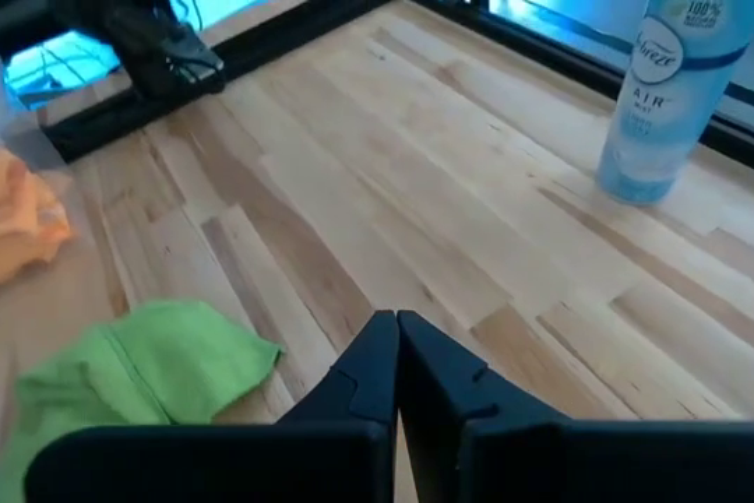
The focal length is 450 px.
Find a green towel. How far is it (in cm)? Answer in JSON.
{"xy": [158, 368], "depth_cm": 31.1}
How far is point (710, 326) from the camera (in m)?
0.302
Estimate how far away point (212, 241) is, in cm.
43.8
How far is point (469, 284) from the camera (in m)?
0.356
